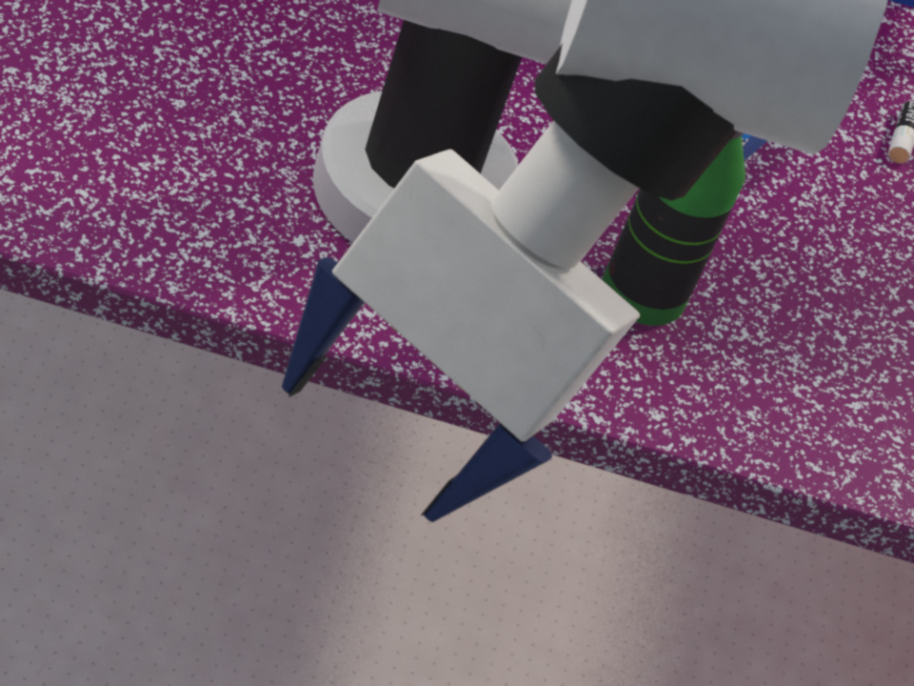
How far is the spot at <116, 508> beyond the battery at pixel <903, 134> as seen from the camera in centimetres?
About 63 cm.
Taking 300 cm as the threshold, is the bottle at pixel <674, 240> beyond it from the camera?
No.
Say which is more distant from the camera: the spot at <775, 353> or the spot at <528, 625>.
The spot at <528, 625>.
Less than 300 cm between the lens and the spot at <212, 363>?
Yes.
